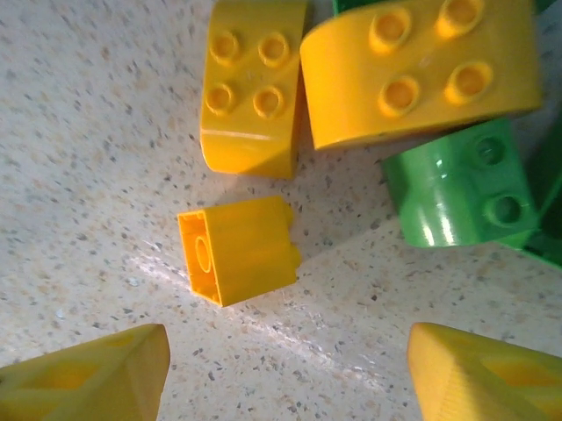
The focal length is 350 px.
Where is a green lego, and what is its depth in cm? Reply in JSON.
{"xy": [459, 192], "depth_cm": 9.4}
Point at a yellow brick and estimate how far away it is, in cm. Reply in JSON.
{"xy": [392, 69], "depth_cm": 8.5}
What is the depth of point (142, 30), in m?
0.136
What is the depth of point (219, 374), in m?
0.143
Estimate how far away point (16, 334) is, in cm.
16.0
